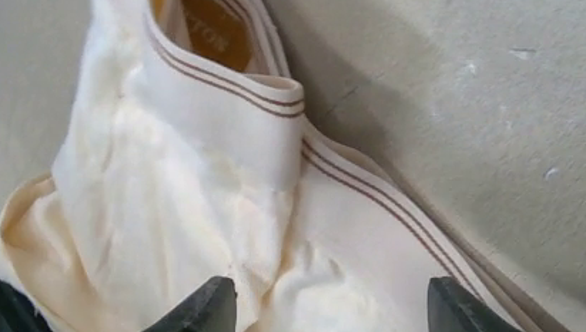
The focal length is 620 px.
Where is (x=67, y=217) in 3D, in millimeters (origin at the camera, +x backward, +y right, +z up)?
(-295, -105, -25)

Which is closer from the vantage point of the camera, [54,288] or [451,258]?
[451,258]

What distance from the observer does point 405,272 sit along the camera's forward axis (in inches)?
6.97

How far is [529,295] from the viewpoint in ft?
0.507

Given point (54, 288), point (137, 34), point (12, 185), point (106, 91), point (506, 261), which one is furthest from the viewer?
point (12, 185)

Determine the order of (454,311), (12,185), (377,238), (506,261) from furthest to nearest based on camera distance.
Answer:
1. (12,185)
2. (377,238)
3. (506,261)
4. (454,311)

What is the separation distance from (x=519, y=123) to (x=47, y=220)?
23.4 cm

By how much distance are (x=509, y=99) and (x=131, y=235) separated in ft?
0.576

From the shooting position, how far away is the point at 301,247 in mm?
197

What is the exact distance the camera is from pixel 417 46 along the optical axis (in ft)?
0.534

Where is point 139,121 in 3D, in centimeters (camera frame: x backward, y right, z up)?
(-23.2, -5.5, 1.5)

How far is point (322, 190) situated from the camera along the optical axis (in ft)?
0.592

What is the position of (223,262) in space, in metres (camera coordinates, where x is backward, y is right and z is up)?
(-0.224, -0.025, -0.035)

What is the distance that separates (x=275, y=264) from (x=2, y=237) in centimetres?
16.8

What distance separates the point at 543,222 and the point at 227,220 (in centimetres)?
10.1

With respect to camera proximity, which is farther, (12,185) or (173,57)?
(12,185)

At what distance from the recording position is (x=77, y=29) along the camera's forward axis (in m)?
0.282

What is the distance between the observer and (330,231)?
188mm

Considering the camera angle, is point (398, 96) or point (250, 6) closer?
point (398, 96)

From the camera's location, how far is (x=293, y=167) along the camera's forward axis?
0.558 ft

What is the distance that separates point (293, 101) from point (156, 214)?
114mm

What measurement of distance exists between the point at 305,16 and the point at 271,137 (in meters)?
0.045

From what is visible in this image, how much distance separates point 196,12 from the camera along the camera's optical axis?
20.1 cm
